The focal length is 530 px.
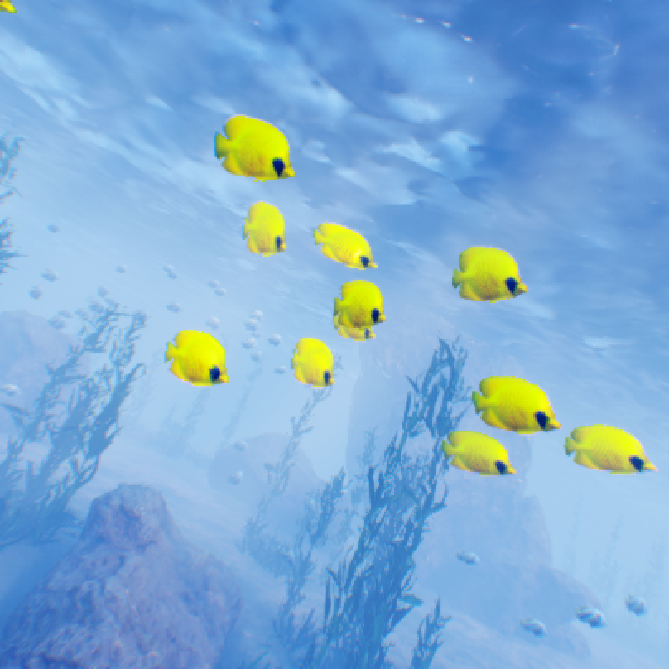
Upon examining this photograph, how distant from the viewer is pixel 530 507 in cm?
2831

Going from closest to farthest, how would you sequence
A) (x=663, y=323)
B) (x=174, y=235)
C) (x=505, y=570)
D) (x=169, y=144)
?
(x=663, y=323) < (x=169, y=144) < (x=505, y=570) < (x=174, y=235)

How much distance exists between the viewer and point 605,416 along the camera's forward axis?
3424cm

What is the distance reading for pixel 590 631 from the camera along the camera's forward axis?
32797mm

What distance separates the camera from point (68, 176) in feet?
108

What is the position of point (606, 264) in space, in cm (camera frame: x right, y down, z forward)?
(881, -231, 1608)

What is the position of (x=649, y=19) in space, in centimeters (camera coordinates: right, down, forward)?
(537, -539, 807)

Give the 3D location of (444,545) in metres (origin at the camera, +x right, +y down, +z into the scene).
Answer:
(5.61, 10.34, 26.81)

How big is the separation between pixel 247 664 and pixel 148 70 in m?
16.9

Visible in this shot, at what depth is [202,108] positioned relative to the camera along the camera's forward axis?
703 inches

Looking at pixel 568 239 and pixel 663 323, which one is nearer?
pixel 568 239

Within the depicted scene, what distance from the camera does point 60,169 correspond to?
3228 centimetres

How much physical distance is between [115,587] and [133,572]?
110 centimetres

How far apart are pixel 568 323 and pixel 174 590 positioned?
17.6 meters

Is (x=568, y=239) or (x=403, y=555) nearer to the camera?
(x=403, y=555)

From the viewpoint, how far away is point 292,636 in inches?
547

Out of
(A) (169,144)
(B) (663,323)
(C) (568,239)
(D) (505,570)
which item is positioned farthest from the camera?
(D) (505,570)

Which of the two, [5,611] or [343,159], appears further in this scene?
[343,159]

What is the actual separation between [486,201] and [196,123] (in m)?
10.8

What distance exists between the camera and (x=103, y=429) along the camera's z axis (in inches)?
525

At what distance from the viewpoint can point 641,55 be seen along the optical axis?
876cm

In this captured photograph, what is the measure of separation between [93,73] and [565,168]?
16.3 meters

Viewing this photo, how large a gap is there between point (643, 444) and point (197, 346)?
41620 mm
